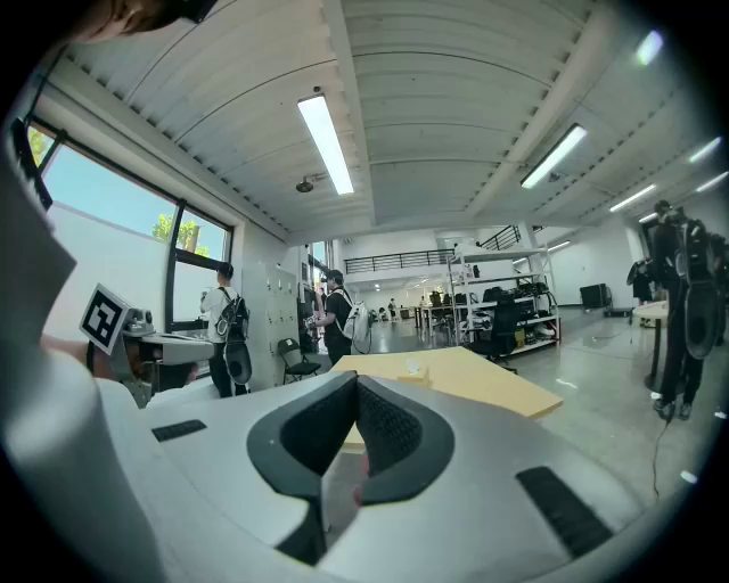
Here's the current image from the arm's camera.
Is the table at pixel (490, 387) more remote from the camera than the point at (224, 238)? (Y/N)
N
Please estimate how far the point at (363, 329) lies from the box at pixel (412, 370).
I'd say 4 ft.
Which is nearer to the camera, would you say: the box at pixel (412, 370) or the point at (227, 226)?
The nearer one is the box at pixel (412, 370).
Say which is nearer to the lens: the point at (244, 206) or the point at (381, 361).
The point at (381, 361) is closest.
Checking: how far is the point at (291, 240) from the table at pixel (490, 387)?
Around 12 ft.
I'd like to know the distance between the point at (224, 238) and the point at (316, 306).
They're about 7 ft apart.
